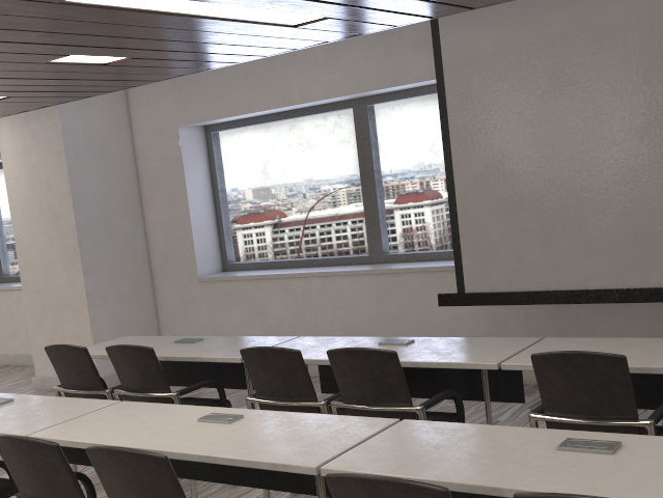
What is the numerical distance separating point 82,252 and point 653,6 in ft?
16.9

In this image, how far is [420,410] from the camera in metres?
4.16

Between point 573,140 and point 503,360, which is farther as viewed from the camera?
point 573,140

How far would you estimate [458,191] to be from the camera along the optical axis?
6.40 metres

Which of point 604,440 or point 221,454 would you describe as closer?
point 604,440

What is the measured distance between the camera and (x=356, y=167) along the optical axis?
8.05 m

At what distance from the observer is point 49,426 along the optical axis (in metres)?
3.97

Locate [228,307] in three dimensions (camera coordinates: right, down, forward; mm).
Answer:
(-956, 545, 8499)

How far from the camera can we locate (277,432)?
3490mm

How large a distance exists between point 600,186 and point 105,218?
4.61 meters

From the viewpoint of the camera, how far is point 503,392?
4868mm

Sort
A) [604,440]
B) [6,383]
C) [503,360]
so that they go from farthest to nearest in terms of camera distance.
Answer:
[6,383] → [503,360] → [604,440]

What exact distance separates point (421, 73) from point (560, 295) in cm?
211

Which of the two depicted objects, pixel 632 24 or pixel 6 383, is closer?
pixel 632 24

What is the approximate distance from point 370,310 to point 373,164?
1.25 meters

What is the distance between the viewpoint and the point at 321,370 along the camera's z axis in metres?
5.49

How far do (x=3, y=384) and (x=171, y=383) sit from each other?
3885mm

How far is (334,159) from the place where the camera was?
817 centimetres

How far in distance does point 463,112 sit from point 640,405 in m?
2.54

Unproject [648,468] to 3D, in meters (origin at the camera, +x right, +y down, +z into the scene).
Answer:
(0.91, 0.63, 2.69)

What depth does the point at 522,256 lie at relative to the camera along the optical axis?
20.4ft

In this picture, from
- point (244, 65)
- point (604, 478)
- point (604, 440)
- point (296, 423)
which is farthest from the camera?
point (244, 65)

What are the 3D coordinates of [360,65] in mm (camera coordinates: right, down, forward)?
(226, -1452, 7418)
